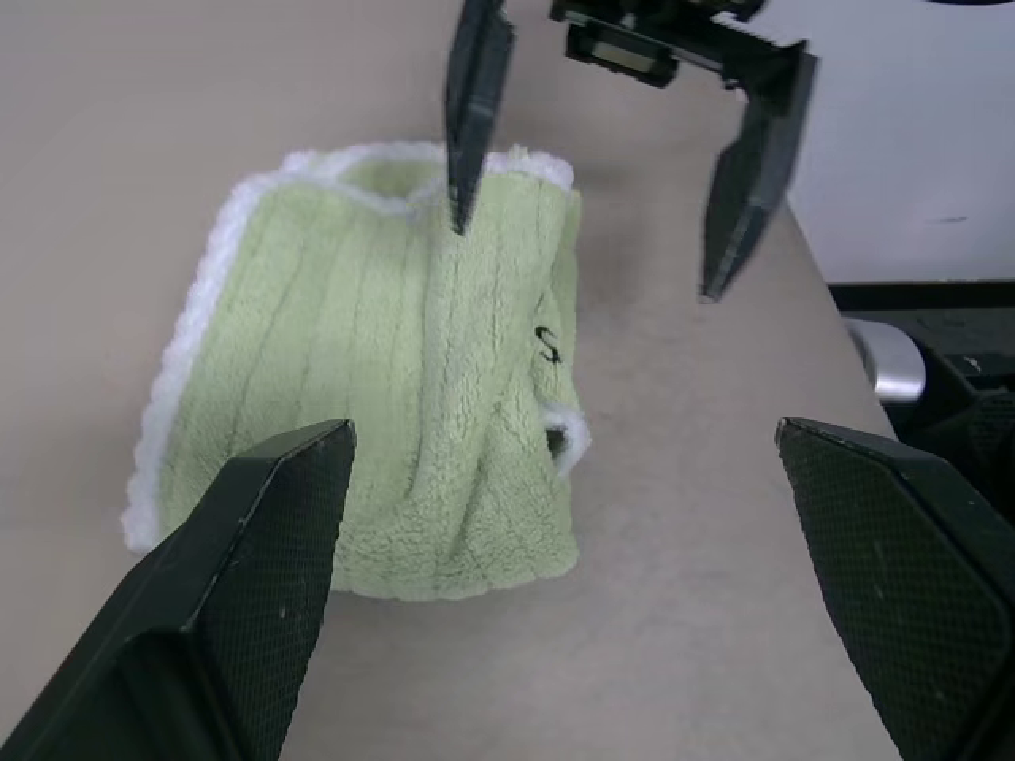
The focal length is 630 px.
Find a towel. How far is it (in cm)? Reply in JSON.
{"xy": [383, 413], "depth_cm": 18.5}
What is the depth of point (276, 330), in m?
0.200
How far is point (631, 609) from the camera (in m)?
0.171
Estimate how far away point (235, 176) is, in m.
0.266
